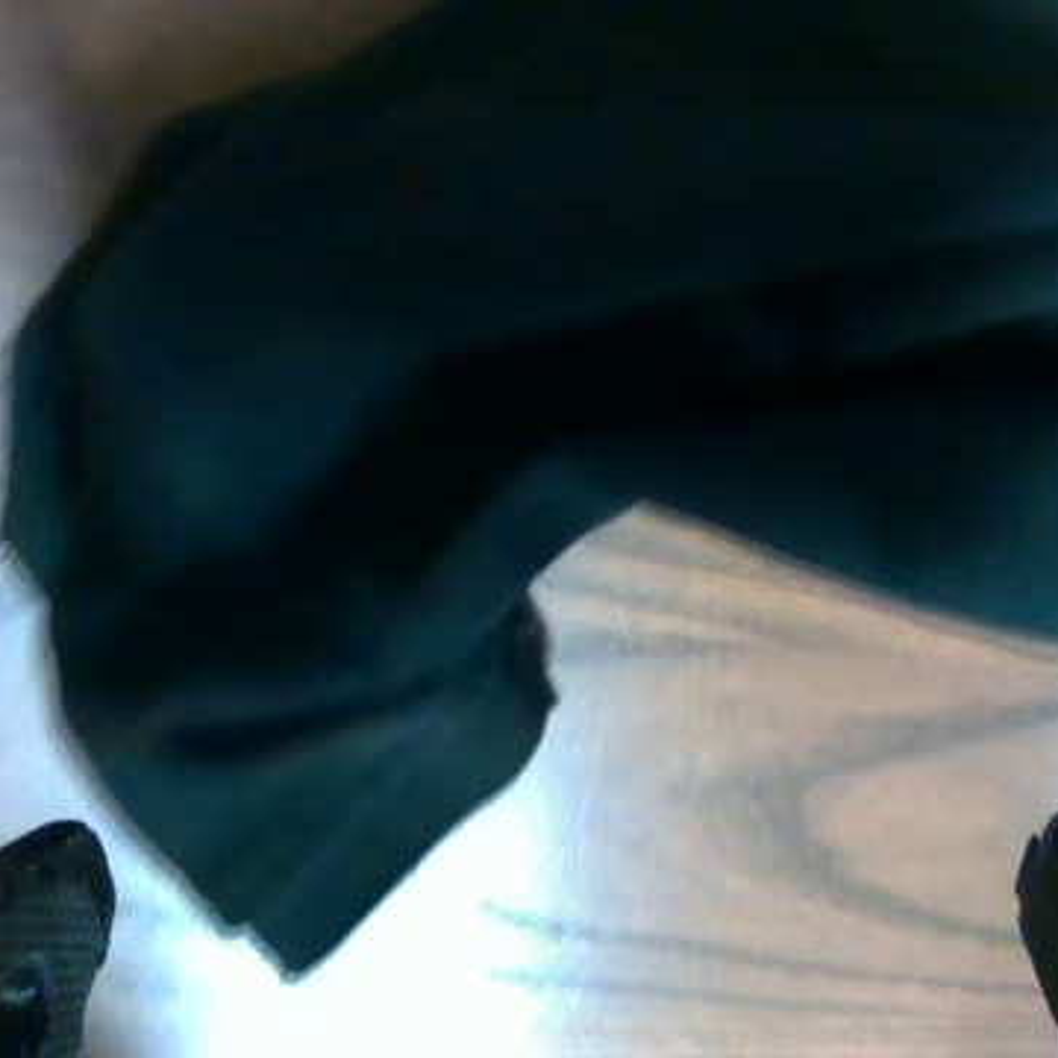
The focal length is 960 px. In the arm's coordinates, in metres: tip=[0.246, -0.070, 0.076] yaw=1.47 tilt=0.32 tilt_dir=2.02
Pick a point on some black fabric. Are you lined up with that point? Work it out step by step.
Black fabric: pixel (983, 292)
Spot straight below the gripper: (475, 673)
Offset right in the picture: about 0.078 m
Offset up in the picture: about 0.053 m
Picture right, in the arm's axes = (cos(yaw), sin(yaw)) = (cos(1.47), sin(1.47)) = (0.101, 0.995)
Picture up, in the arm's axes = (-sin(yaw), cos(yaw)) = (-0.995, 0.101)
Move = offset right * picture right + offset up * picture up = 0.078 * (0.101, 0.995) + 0.053 * (-0.995, 0.101) = (-0.045, 0.083) m
Goal = tip + move = (0.246, -0.070) + (-0.045, 0.083) = (0.201, 0.013) m
Length of the move = sqrt((-0.045)^2 + 0.083^2) = 0.094 m
Lined up (within 0.02 m)? 0.094 >= 0.02, so no
